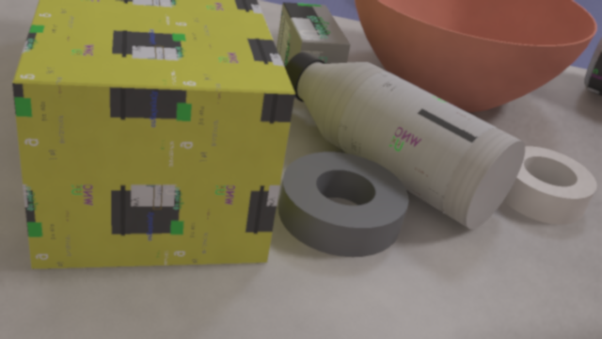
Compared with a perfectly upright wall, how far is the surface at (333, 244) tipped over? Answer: roughly 0°
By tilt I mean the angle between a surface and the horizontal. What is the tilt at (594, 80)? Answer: roughly 61°
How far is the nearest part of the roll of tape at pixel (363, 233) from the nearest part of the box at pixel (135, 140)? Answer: roughly 0.012 m
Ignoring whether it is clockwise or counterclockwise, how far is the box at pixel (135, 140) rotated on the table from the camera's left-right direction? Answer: roughly 78°
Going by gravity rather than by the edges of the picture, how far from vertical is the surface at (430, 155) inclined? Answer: roughly 24°
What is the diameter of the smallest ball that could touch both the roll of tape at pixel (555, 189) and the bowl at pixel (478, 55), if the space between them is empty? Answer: roughly 0.047 m
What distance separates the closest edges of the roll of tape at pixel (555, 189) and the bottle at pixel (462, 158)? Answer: roughly 0.006 m
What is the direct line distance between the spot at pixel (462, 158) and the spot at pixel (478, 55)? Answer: roughly 0.104 m
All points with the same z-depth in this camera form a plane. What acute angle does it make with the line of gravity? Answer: roughly 33°
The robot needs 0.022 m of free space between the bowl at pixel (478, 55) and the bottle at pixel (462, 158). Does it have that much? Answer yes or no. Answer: yes
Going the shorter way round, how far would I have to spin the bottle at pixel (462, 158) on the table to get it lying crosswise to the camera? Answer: roughly 44°
